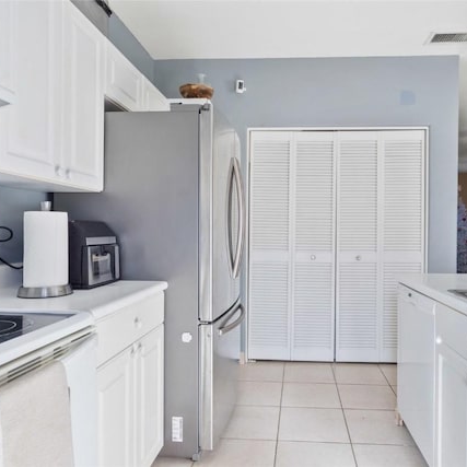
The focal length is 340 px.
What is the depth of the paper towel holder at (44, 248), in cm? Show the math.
Endpoints: (44, 209), (44, 298)
True span ≈ 33.9 cm
Apparent span = 298 - 209 = 89 px
Depth = focal length * true span / apparent span = 340 * 33.9 / 89 = 129.5 cm
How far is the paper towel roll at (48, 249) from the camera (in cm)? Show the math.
Endpoints: (46, 210), (45, 287)
True span ≈ 29.3 cm
Apparent span = sqrt((46 - 45)^2 + (287 - 210)^2) = 77 px
Depth = focal length * true span / apparent span = 340 * 29.3 / 77 = 129.4 cm
